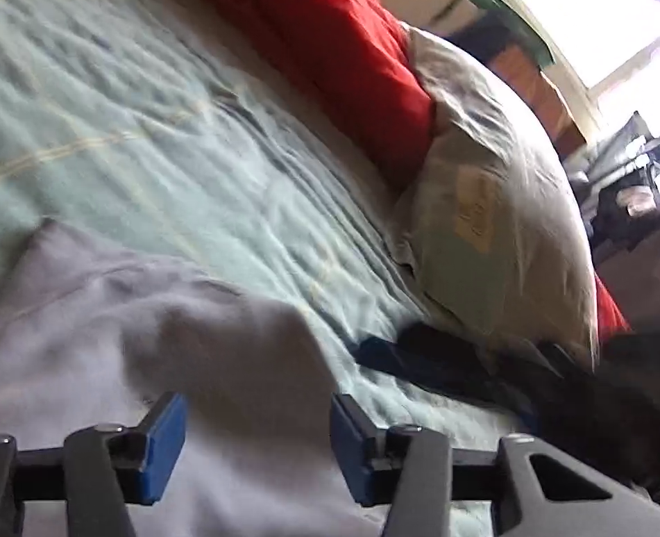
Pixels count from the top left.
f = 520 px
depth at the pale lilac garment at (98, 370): 170 mm.
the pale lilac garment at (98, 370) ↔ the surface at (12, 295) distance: 44 mm.
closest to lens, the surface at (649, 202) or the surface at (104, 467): The surface at (104, 467).
